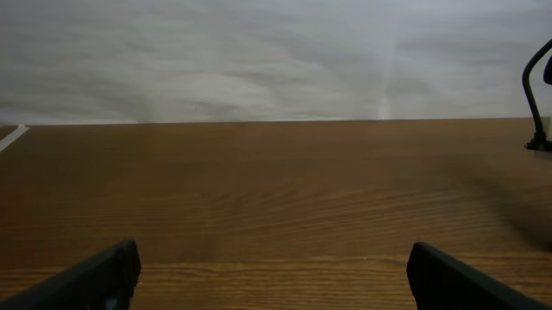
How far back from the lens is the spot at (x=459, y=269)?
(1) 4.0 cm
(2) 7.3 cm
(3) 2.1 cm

2

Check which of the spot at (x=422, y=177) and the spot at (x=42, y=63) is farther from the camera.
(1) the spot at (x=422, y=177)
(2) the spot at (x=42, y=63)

2

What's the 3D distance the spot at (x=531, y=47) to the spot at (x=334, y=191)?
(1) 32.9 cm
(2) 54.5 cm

2

